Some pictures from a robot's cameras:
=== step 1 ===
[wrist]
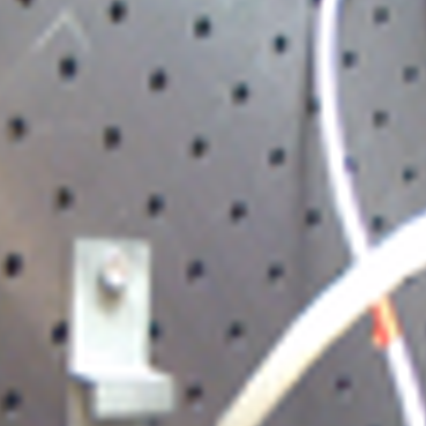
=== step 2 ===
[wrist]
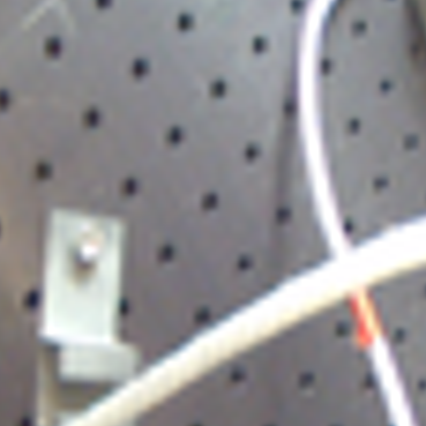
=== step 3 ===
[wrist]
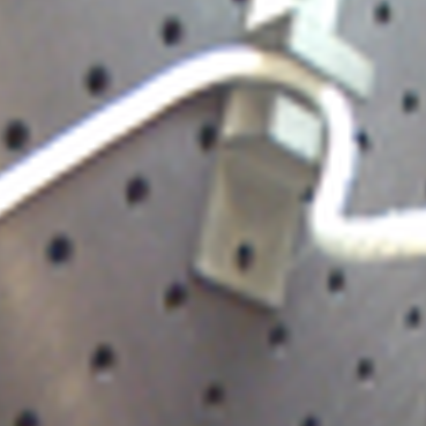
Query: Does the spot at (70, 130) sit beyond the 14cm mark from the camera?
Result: Yes
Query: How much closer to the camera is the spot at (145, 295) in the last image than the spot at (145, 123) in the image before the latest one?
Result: 9.2cm
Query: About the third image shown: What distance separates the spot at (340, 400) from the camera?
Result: 24.2cm
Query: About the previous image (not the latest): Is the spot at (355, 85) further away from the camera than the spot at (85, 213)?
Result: Yes
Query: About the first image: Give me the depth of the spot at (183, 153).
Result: 29.3cm
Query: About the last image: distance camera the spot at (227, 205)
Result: 22.0cm
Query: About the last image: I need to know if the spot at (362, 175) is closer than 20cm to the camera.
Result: No
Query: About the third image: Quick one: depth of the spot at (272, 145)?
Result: 20.3cm
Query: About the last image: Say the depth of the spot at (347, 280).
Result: 24.4cm
